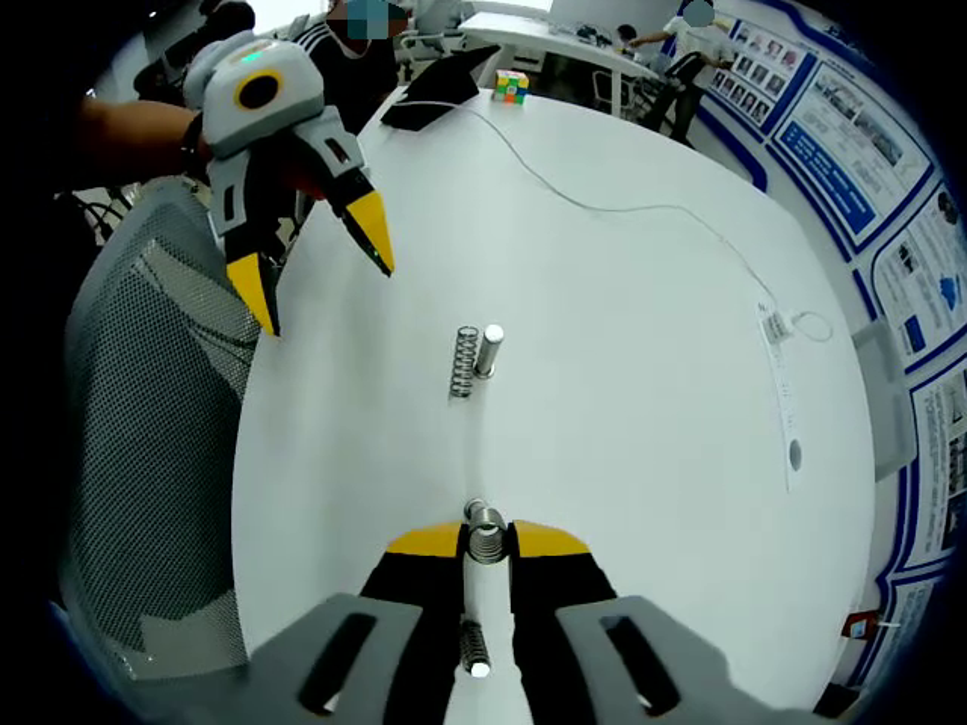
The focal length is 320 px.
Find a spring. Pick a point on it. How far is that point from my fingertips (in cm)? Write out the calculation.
Where the fingertips would meet: pixel (498, 518), depth ~ 12.5 cm
Spring: pixel (464, 354), depth ~ 23.1 cm
Forward = object depth - fingertip depth = 23.1 - 12.5 = 10.6 cm
Right of the fingertips ~ -2.2 cm
Down from the fingertips ~ -7.6 cm
Total distance = sqrt(forward**2 + right**2 + down**2) = sqrt(10.6**2 + (-2.2)**2 + (-7.6)**2) = 13.2 cm
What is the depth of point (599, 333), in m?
0.26
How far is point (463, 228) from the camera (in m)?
0.28
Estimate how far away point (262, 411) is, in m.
0.20
